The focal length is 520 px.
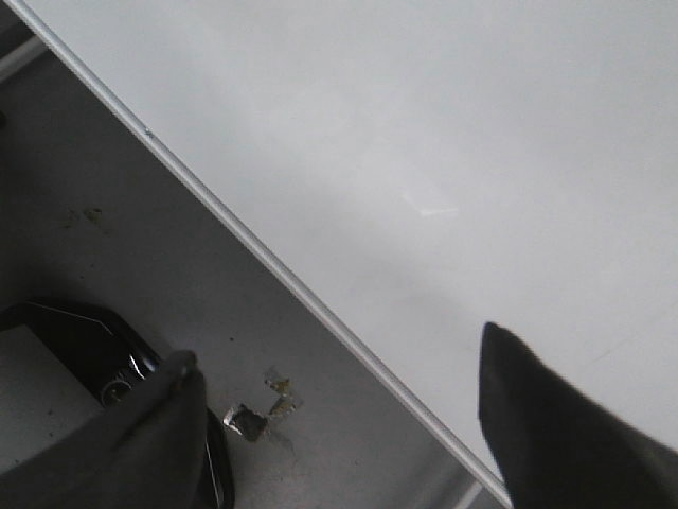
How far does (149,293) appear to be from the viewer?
108.4 centimetres

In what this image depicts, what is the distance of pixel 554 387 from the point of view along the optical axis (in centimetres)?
8.9

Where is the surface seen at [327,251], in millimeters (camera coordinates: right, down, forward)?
(-6, 7, 396)

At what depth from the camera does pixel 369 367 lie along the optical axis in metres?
0.425

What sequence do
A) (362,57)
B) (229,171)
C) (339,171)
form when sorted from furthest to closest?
(229,171), (339,171), (362,57)

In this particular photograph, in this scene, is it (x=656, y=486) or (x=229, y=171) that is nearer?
(x=656, y=486)

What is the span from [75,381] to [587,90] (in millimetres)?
845

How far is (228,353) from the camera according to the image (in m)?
1.071

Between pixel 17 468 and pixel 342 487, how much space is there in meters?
1.076

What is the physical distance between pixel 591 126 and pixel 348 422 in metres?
0.920

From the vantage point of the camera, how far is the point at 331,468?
104.8 cm

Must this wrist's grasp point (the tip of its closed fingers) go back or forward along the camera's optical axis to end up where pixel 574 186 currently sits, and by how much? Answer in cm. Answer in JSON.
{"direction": "forward", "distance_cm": 15.9}

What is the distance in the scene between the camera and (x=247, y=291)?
1102 mm

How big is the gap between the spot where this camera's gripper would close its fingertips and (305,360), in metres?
0.992

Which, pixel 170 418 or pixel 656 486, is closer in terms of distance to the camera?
pixel 656 486

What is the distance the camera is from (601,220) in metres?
0.276

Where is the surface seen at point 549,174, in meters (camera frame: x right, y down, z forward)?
(0.114, -0.036, 0.280)

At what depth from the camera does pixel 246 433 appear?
1034mm

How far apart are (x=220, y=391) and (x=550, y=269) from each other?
2.871 ft

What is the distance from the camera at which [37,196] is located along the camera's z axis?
1114 millimetres

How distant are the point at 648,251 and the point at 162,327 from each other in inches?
38.01

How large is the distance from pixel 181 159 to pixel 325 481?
818 mm

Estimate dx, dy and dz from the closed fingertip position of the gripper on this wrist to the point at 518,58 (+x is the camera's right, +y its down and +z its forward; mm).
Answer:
(88, -124, 146)

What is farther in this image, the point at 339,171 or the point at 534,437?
the point at 339,171

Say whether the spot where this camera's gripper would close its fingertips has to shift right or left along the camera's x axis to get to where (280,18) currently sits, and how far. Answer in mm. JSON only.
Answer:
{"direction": "left", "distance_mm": 37}

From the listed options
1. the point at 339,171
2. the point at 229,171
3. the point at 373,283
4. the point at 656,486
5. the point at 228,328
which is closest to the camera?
the point at 656,486

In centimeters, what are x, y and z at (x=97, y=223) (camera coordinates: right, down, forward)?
(-50.3, -4.1, 111.1)
